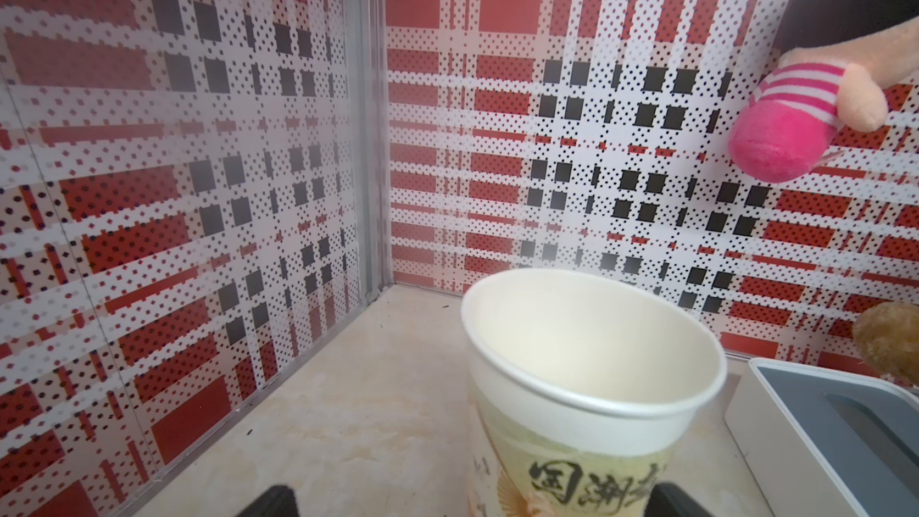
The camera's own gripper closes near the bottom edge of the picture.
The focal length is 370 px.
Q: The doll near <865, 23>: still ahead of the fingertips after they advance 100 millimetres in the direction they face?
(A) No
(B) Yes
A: B
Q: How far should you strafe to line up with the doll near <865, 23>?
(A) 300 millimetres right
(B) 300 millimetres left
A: A
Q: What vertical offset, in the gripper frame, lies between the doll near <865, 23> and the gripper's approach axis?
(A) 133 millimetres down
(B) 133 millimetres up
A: B
